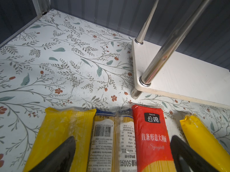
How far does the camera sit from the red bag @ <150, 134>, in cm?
Roughly 19.4 centimeters from the viewpoint.
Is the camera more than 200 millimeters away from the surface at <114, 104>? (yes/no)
yes
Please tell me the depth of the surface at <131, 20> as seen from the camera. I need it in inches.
About 17.9 inches.
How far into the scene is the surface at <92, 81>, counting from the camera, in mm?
Looks like 267 millimeters.
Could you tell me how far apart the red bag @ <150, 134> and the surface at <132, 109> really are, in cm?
My estimate is 6.5 centimeters.
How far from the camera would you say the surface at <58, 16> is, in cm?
About 39.2 centimeters from the camera.
